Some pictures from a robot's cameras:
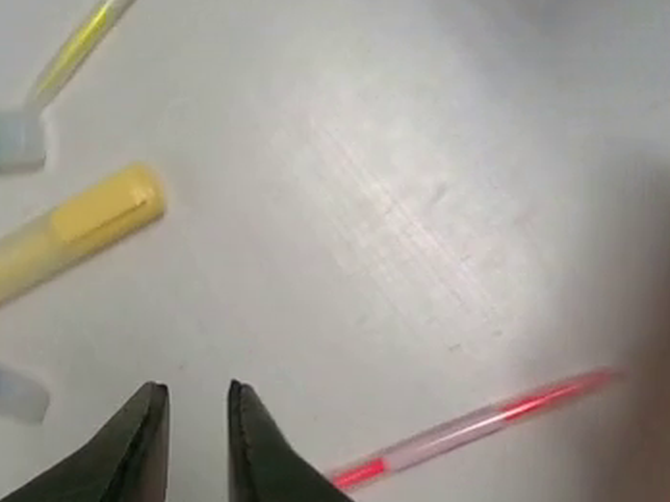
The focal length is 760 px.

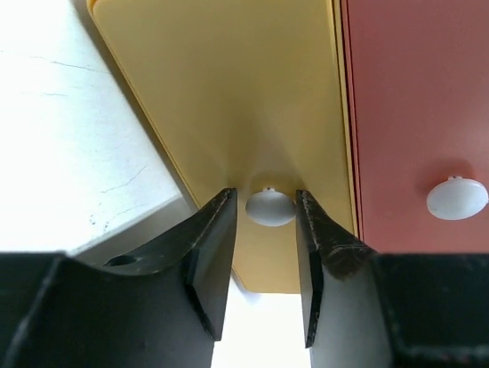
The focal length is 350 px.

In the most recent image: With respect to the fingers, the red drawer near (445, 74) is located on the right.
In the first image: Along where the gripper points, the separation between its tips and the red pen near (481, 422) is 0.074m.
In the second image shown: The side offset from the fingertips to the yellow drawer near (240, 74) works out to 0.006m to the left.
